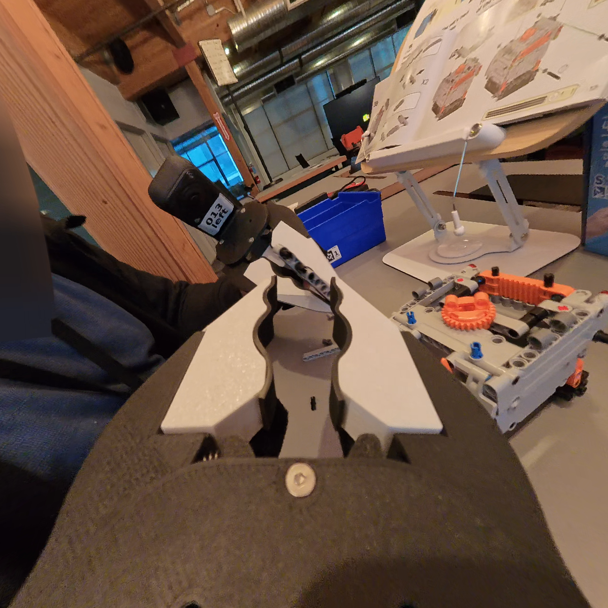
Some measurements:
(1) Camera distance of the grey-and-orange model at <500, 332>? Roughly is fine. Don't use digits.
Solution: six inches
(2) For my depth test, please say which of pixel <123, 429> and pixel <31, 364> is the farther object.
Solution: pixel <31, 364>
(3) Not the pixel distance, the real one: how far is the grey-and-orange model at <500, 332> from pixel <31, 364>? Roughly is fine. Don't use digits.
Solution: fifteen inches
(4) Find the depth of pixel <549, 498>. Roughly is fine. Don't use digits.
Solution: six inches
